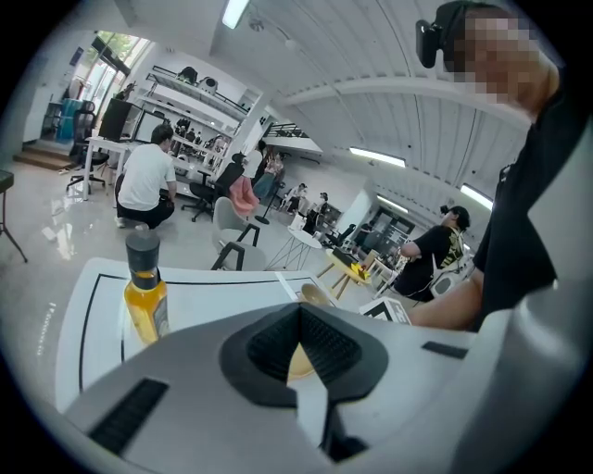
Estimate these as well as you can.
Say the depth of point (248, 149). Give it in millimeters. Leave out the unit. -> 4427
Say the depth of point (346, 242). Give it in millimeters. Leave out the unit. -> 5017
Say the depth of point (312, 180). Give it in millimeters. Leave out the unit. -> 5085
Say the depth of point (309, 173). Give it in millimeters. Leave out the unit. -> 5185
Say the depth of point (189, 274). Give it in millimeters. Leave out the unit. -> 307
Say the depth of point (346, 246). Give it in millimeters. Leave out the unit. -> 5067
